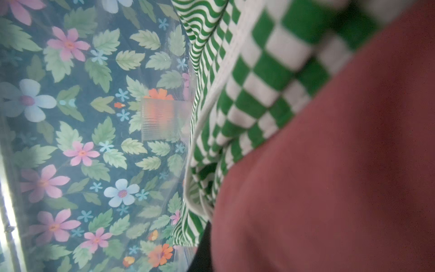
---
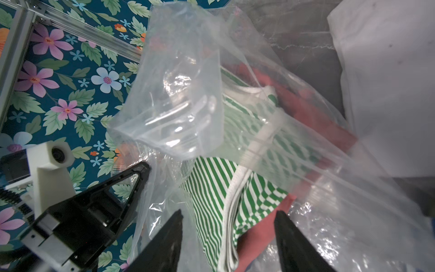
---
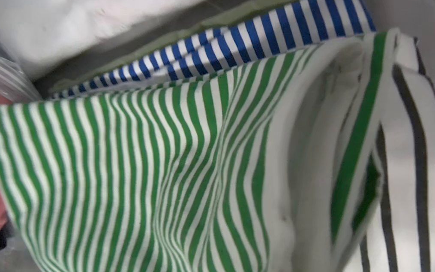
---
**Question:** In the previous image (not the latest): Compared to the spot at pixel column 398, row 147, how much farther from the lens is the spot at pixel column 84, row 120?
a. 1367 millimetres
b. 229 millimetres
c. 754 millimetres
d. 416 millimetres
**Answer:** d

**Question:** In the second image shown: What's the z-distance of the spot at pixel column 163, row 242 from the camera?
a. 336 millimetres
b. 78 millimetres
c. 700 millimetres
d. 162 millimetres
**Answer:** b

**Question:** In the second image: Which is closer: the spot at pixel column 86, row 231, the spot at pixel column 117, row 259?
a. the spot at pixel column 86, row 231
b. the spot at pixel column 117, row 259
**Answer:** a

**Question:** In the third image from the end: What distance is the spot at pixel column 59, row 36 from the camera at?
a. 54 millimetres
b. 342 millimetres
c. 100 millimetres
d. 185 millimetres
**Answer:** b

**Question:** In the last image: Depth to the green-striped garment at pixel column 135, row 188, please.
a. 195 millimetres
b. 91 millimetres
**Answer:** a

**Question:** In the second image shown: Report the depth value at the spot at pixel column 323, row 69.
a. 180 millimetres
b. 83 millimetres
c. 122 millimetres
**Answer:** a

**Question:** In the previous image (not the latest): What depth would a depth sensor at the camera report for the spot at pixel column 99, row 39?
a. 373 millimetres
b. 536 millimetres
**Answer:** b

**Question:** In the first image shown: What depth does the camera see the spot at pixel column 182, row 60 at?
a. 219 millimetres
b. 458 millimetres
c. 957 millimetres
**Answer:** b

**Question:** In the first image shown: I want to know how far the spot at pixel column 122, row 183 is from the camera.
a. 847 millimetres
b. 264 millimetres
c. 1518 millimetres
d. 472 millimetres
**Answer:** d

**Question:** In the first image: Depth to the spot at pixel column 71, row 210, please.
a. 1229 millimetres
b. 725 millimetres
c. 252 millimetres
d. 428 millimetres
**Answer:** d

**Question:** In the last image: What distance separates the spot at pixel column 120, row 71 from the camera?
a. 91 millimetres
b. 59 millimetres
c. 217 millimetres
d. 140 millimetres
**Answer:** c

